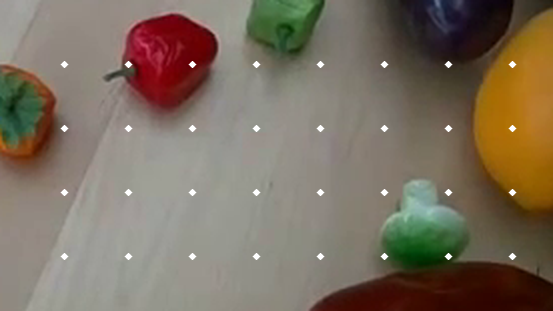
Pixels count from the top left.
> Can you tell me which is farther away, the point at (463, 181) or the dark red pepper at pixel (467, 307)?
Depth comparison of the point at (463, 181) and the dark red pepper at pixel (467, 307): the farther is the point at (463, 181).
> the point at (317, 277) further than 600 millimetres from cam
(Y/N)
N.
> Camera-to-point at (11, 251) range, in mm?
Looking through the camera, the point at (11, 251) is about 230 millimetres away.
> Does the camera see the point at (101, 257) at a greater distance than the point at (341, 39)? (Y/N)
N.
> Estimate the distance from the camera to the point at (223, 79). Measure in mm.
Measured from the camera, the point at (223, 79) is 274 millimetres away.
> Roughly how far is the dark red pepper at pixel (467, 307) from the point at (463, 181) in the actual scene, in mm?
The segment joining the dark red pepper at pixel (467, 307) and the point at (463, 181) has a length of 93 millimetres.
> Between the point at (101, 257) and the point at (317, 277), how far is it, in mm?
Between the point at (317, 277) and the point at (101, 257), the distance is 82 millimetres.
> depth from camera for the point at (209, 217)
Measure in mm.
The point at (209, 217) has a depth from the camera of 250 millimetres.
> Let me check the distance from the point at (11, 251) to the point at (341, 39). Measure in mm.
As the crow flies, the point at (11, 251) to the point at (341, 39) is 162 millimetres.
